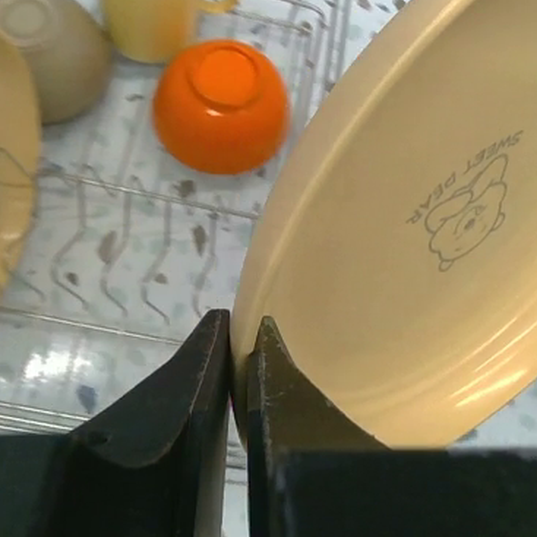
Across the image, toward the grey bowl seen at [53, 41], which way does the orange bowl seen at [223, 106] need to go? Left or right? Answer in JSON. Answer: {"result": "left"}
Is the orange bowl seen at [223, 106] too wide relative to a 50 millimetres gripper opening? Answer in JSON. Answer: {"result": true}
